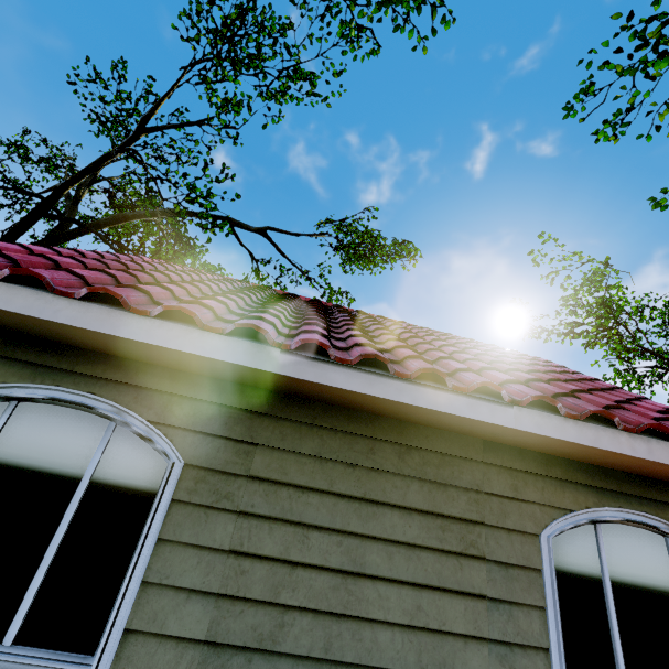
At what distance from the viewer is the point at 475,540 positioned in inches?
114

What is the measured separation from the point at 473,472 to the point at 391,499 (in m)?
0.81

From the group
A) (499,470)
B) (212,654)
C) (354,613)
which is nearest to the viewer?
(212,654)

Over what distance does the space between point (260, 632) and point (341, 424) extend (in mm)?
1494

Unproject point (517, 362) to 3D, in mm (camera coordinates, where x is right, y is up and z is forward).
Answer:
(2725, -414, 5211)

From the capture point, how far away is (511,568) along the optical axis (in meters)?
2.87

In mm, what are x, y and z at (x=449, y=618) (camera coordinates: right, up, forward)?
(848, -2104, 2628)

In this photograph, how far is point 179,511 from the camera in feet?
8.58

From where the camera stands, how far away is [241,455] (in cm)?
285

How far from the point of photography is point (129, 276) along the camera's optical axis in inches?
151

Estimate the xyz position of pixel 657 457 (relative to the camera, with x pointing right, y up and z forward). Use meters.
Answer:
(2.79, -1.07, 3.01)

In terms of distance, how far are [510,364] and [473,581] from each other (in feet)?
10.6

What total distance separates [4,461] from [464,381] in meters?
3.57

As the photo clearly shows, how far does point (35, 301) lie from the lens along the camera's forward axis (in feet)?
8.54

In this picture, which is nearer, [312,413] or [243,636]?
[243,636]

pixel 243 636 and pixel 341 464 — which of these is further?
pixel 341 464

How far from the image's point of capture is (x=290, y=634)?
242 centimetres

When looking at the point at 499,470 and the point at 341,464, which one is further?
the point at 499,470

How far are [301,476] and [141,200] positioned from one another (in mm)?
17496

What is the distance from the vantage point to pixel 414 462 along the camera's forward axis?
309 centimetres

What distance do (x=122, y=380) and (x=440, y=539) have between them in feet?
9.45

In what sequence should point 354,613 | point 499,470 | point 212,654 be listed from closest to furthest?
point 212,654
point 354,613
point 499,470

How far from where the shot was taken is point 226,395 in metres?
3.04
